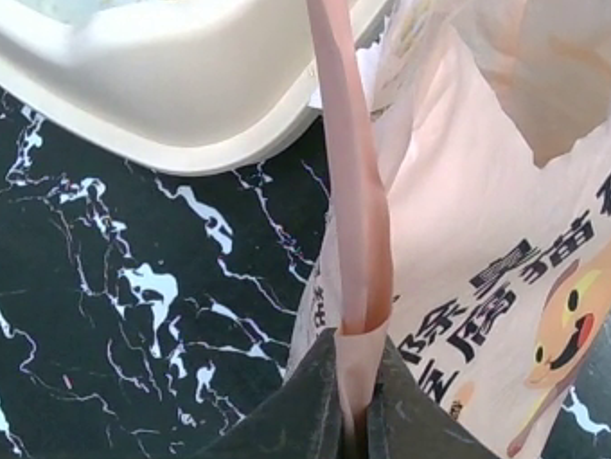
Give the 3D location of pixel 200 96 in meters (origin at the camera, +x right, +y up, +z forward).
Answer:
(-0.045, 0.057, 0.309)

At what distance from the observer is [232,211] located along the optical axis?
1.392 feet

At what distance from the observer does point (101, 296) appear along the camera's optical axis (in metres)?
0.437

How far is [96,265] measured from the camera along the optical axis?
1.448 feet

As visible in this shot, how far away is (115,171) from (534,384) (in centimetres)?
29.4

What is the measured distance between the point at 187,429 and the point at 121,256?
11.2cm

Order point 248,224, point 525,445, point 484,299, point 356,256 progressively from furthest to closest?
point 248,224
point 525,445
point 484,299
point 356,256

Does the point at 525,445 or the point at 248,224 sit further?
the point at 248,224

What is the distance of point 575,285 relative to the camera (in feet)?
0.812

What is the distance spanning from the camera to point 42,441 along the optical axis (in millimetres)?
430

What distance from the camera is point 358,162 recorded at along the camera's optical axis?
0.118 metres

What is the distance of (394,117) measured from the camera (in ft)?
0.472

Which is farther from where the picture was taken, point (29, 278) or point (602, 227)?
point (29, 278)

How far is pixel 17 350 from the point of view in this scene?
1.460 feet

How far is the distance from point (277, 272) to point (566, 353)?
0.603ft

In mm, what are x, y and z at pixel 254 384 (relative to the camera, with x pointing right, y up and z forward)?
(-29, -89, 402)

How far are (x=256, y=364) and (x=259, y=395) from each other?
17mm

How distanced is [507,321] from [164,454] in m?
0.257

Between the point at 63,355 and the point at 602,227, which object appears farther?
the point at 63,355

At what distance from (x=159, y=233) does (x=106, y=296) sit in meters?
0.050

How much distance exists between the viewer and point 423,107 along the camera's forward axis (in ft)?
0.459

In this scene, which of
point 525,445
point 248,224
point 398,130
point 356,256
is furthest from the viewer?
point 248,224

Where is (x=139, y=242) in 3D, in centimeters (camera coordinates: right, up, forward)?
(-10.1, -0.8, 43.7)
